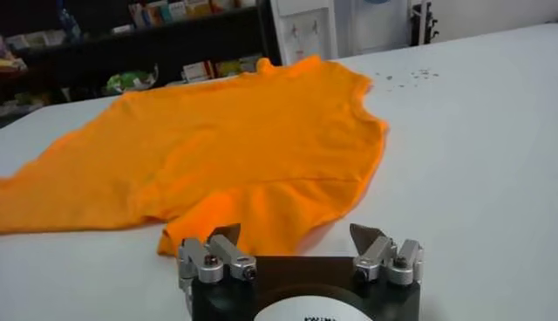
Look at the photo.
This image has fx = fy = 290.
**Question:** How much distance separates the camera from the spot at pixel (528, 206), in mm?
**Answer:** 226 mm.

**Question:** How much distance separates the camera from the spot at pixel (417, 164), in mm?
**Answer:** 293 mm.

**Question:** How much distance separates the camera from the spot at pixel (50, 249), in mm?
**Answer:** 294 mm.

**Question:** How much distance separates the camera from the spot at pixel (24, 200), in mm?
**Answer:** 381 mm.

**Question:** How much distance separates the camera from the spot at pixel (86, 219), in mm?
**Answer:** 319 mm.

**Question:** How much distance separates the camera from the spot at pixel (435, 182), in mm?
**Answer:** 267 mm.

